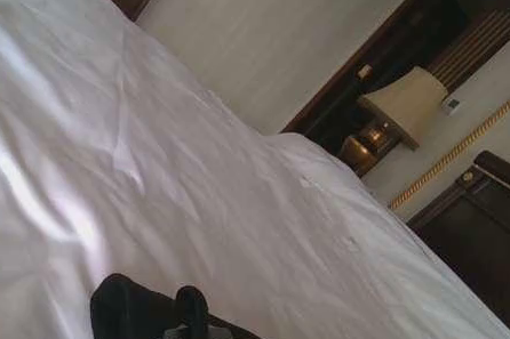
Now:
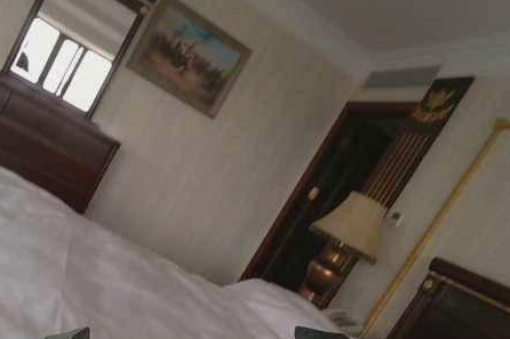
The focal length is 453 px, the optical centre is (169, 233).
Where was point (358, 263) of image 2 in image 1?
[398, 146]
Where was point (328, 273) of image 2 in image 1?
[364, 151]
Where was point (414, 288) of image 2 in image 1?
[451, 178]
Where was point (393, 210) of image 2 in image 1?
[453, 97]
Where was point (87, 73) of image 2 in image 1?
out of view
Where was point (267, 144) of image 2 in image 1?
[330, 3]
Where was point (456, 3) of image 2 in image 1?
out of view
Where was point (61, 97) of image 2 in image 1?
out of view
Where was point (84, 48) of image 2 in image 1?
out of view
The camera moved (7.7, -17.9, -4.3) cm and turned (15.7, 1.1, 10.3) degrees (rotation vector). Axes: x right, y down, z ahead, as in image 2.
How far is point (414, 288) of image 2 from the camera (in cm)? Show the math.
Match in image 1: (451, 178)
Lens distortion: small
Without the rotation = (451, 178) rotated by (-15.7, -1.1, -10.3) degrees = (433, 254)
Parallax in y = 254 - 288 = -34 px
Pixels from centre = 254 - 233 = 21 px
Depth = (focal length * move down - pixels from centre * move ahead) / parallax = (453 * (-17.9) - 21 * (-4.3)) / (-34) = (-8108.7 - (-90.3)) / (-34) = -8018.4 / (-34) = 235.8 cm
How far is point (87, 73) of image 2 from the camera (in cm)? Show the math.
Match in image 1: out of view, so can't triangulate
Depth by eye: about 324.7 cm
